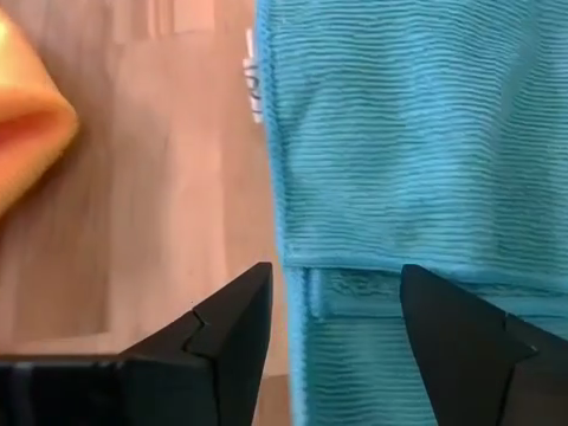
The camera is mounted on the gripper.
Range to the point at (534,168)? 125 mm
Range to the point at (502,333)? 63 mm
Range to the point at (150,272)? 143 mm
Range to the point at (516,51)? 125 mm
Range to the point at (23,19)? 179 mm
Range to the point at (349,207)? 119 mm
